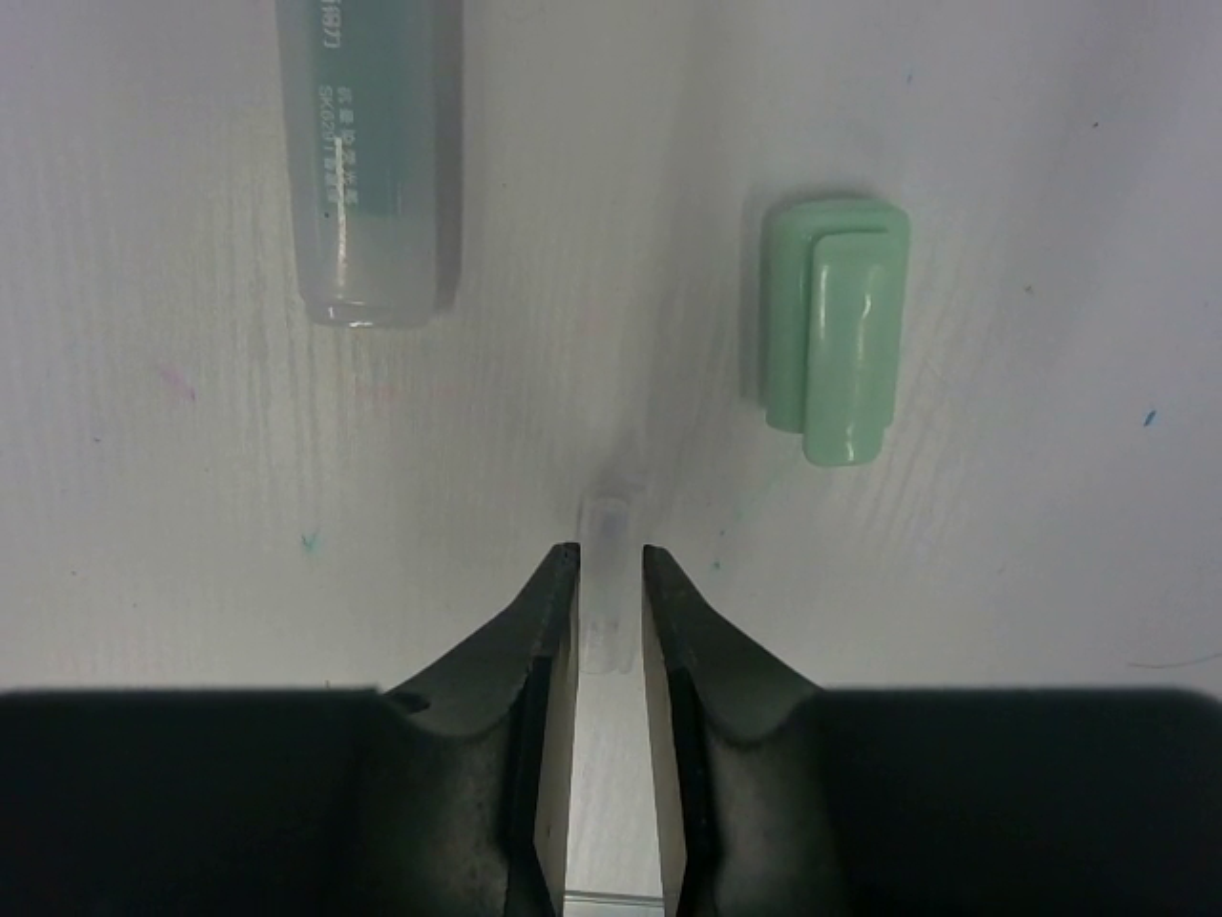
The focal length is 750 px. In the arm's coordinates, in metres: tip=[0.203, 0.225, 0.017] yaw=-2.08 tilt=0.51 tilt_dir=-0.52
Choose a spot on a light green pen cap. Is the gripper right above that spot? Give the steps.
Light green pen cap: at (833, 253)
Spot straight below the gripper: (610, 542)
Gap right in the picture ≈ 0.038 m
Gap up in the picture ≈ 0.060 m
Picture right, in the arm's axes = (cos(yaw), sin(yaw)) = (cos(-2.08), sin(-2.08)) = (-0.487, -0.873)
Picture up, in the arm's axes = (-sin(yaw), cos(yaw)) = (0.873, -0.487)
Move = gap right × picture right + gap up × picture up = 0.038 × (-0.487, -0.873) + 0.060 × (0.873, -0.487) = (0.034, -0.062) m
New position = tip + move = (0.203, 0.225) + (0.034, -0.062) = (0.237, 0.163) m
Length of the move = √(0.034² + (-0.062)²) = 0.071 m
Lined up (within 0.02 m)? 0.071 ≥ 0.02, so no
